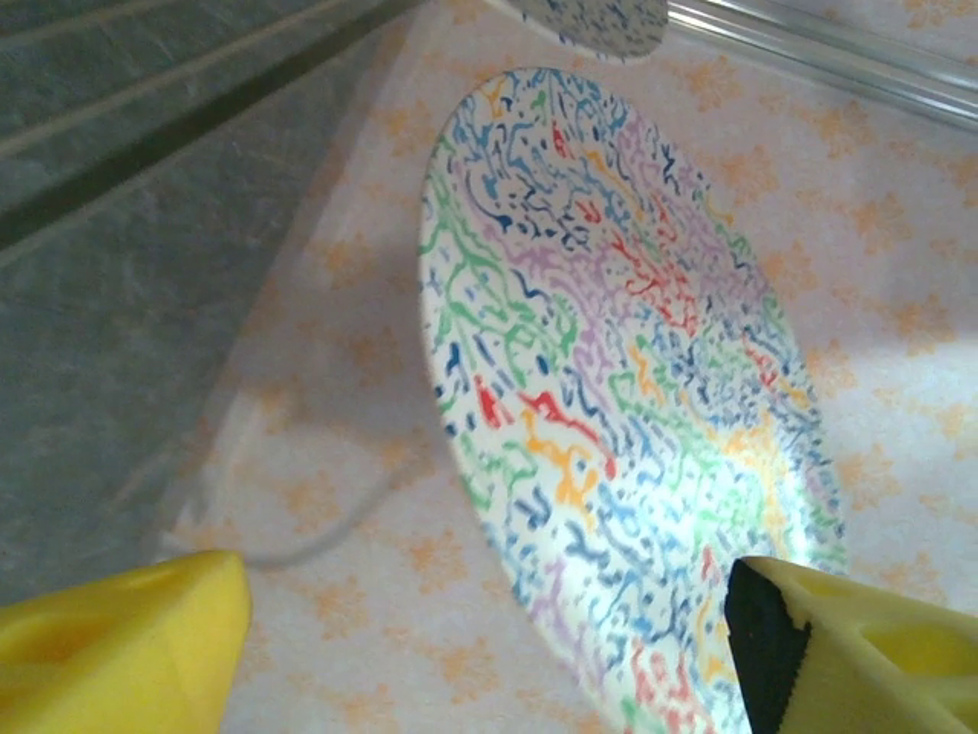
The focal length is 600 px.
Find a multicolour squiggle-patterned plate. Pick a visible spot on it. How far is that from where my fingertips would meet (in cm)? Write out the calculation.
Where the fingertips would meet: pixel (489, 591), depth ~ 9.4 cm
Multicolour squiggle-patterned plate: pixel (622, 389), depth ~ 19.8 cm
Ahead = object depth - fingertip depth = 19.8 - 9.4 = 10.4 cm
Right of the fingertips ~ 4.5 cm
Down from the fingertips ~ -2.8 cm
Distance = sqrt(ahead**2 + right**2 + down**2) = sqrt(10.4**2 + 4.5**2 + (-2.8)**2) = 11.7 cm
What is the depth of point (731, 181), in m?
0.542
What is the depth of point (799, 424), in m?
0.286
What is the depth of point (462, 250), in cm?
16.1
